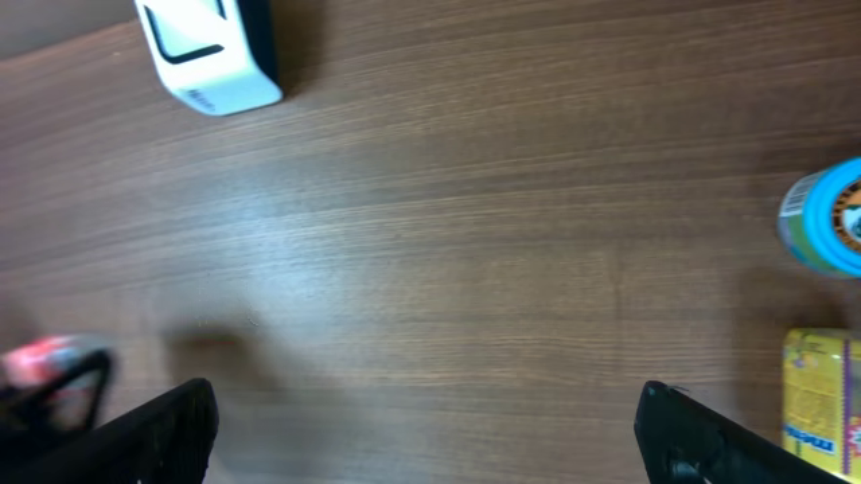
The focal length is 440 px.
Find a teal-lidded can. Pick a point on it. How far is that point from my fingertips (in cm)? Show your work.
Where the fingertips would meet: pixel (425, 400), depth ~ 9.5 cm
Teal-lidded can: pixel (821, 207), depth ~ 25.8 cm
Forward = object depth - fingertip depth = 25.8 - 9.5 = 16.3 cm
Right of the fingertips ~ 23.6 cm
Down from the fingertips ~ -5.5 cm
Distance = sqrt(forward**2 + right**2 + down**2) = sqrt(16.3**2 + 23.6**2 + (-5.5)**2) = 29.2 cm
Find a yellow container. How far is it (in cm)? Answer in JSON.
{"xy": [821, 350], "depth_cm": 24.4}
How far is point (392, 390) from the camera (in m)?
0.362
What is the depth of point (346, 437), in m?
0.372
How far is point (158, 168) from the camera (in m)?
0.440
